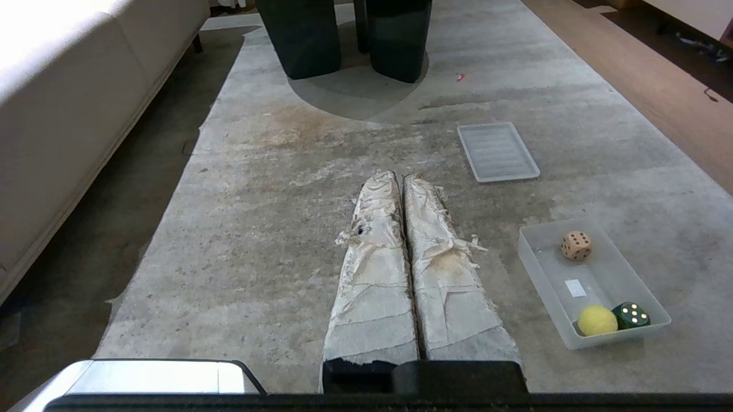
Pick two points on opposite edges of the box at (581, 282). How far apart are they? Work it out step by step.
Physical size ≈ 19.6 cm
Endpoints: (543, 303), (626, 260)
Size in pixels = √((626 − 543)² + (303 − 260)²) = 93 px
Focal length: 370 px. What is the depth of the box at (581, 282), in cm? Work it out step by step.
Distance from the camera = focal length × physical size / size in pixels = 370 × 19.6 / 93 = 78.0 cm
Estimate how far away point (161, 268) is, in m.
0.930
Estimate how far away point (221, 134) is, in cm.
132.8
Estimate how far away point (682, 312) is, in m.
0.743
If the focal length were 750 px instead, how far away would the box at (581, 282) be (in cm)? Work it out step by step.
Distance from the camera = focal length × physical size / size in pixels = 750 × 19.6 / 93 = 158.1 cm
